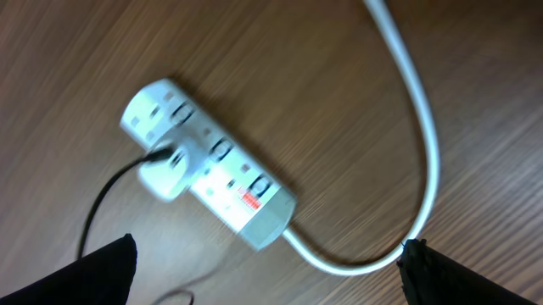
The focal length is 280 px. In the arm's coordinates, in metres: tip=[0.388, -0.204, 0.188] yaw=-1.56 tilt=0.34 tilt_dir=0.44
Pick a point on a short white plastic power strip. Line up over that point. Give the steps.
Short white plastic power strip: pixel (212, 169)
Where the gripper would land: (297, 161)
Error right in the image: about -0.085 m
Error up in the image: about -0.007 m
Image right, in the arm's axes = (cos(yaw), sin(yaw)) = (cos(-1.56), sin(-1.56)) = (0.011, -1.000)
Image up, in the arm's axes = (-sin(yaw), cos(yaw)) = (1.000, 0.011)
Move = error right * image right + error up * image up = -0.085 * (0.011, -1.000) + (-0.007) * (1.000, 0.011) = (-0.008, 0.085) m
Target = tip + move = (0.388, -0.204) + (-0.008, 0.085) = (0.380, -0.119) m
Length of the move = sqrt((-0.008)^2 + 0.085^2) = 0.085 m
Already lined up (within 0.02 m)? 0.085 >= 0.02, so no
